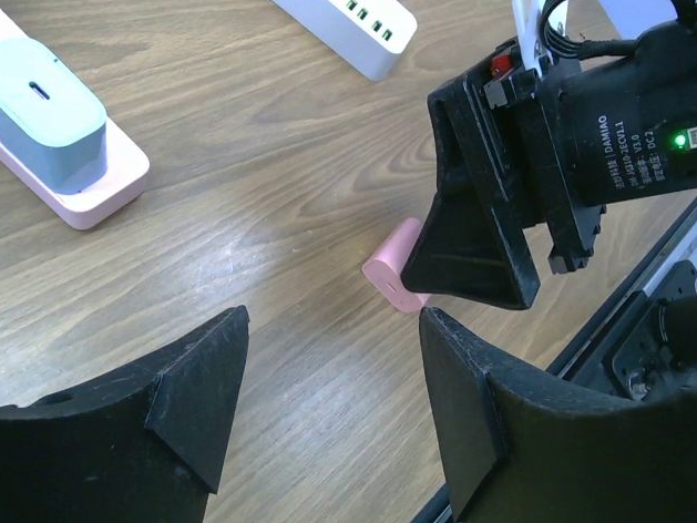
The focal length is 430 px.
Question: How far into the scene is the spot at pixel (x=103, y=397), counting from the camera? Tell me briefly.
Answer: About 74 millimetres.

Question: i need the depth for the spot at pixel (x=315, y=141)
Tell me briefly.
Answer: Its depth is about 286 millimetres.

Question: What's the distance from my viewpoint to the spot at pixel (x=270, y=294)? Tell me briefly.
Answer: The spot at pixel (x=270, y=294) sits about 243 millimetres away.

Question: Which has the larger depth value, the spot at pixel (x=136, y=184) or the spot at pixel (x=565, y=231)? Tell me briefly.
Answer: The spot at pixel (x=136, y=184) is further.

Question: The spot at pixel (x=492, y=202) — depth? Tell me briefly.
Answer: Approximately 166 millimetres.

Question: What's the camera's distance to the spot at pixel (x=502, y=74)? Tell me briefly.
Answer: 159 millimetres or so.

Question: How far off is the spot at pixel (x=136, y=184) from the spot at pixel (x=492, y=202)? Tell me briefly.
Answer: I'd say 162 millimetres.

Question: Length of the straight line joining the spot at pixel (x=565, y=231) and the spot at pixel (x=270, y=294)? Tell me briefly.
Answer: They're about 151 millimetres apart.

